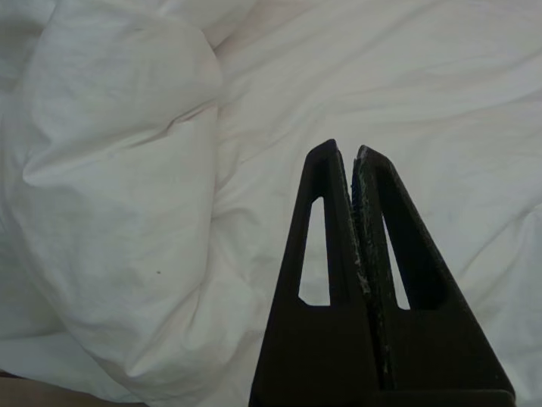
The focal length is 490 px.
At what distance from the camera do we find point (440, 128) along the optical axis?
42.1 cm

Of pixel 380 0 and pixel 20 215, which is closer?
pixel 20 215

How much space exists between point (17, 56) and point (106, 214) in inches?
9.39

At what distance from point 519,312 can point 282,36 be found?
35.5cm

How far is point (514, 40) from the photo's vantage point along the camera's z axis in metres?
0.483

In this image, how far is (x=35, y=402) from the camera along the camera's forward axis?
3.002 feet

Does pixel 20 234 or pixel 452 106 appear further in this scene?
pixel 452 106

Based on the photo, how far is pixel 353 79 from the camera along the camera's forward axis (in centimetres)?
46.4

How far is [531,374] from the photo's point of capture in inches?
15.13

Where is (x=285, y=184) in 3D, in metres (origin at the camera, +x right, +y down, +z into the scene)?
(0.013, -0.016, 0.409)

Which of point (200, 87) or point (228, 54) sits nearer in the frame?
point (200, 87)

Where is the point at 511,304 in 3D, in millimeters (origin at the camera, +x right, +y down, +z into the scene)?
(198, 83, 387)

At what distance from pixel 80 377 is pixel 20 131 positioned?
39.9 cm

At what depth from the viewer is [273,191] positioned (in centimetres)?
40.7

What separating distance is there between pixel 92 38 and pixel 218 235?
0.554 ft

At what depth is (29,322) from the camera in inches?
23.88

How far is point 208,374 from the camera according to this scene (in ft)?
1.202
